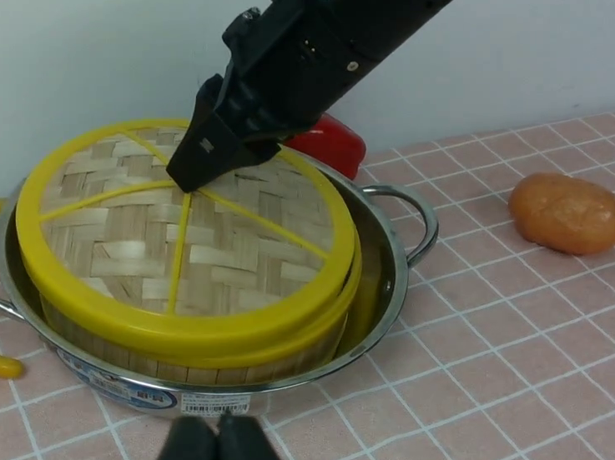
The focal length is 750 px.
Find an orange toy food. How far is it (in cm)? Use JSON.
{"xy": [568, 213], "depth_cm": 62.8}
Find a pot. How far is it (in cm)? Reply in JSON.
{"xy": [157, 397], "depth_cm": 42.6}
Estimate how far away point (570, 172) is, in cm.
76.6
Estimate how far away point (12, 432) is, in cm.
46.2
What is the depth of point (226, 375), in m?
0.448
